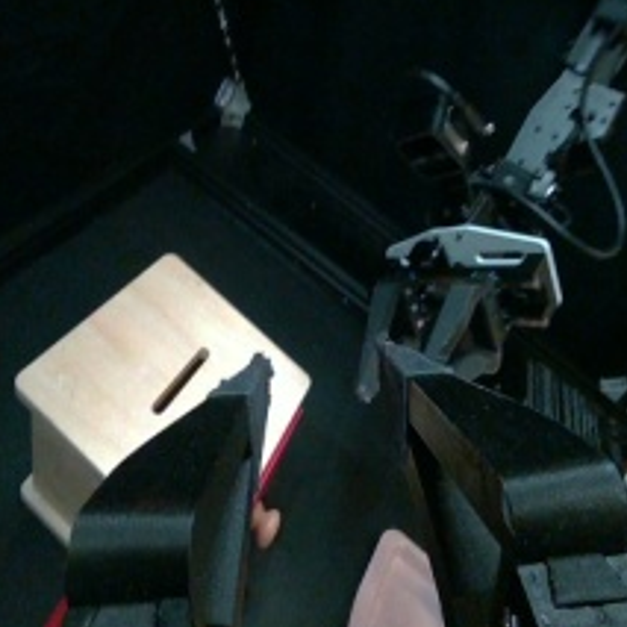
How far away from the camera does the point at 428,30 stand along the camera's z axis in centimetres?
67.9

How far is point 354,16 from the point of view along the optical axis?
28.00 inches

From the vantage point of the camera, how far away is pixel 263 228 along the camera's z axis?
2.169 feet

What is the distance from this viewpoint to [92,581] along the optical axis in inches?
2.74

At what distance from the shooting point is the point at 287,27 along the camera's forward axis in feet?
2.50

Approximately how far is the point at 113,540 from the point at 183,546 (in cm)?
1.1

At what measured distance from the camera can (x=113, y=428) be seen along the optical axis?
0.30 m

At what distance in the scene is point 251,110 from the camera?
2.782 feet

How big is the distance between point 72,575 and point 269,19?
0.81 metres

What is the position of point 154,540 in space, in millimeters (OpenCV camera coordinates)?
(-24, 26, 71)

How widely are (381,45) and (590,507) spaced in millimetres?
728

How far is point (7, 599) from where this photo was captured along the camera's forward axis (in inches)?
13.00

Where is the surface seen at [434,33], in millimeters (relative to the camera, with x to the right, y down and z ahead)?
(180, -314, 677)

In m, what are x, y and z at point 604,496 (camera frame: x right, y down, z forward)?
(0.046, 0.022, 0.073)

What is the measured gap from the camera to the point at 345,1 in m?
0.71
